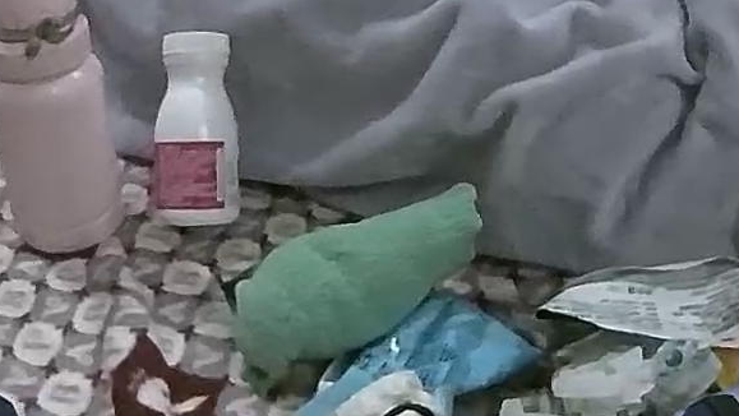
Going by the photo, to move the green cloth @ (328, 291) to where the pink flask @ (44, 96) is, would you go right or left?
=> Left.
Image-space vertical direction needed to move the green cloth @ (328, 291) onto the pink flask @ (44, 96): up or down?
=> Up.
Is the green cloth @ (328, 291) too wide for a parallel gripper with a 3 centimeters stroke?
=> Yes.
